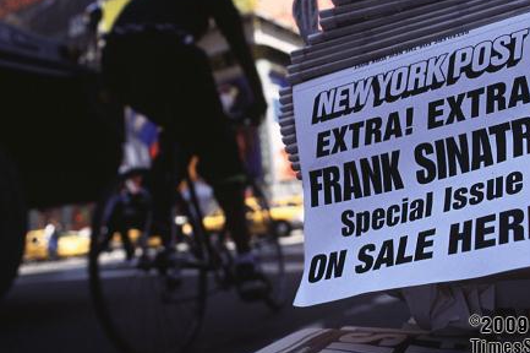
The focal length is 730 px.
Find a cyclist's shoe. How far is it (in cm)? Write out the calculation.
Location: (250, 278)
Endpoints: (241, 255), (258, 299)
Span in the image = √((258 - 241)² + (299 - 255)²) = 47 px
Physical span ≈ 20.0 cm
Depth = focal length × physical span / span in the image = 730 × 20.0 / 47 = 310.6 cm
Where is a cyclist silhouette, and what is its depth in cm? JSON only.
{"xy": [187, 82], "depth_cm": 283.4}
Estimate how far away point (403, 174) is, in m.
1.289
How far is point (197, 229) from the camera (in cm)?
310.0
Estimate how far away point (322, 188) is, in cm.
135.2
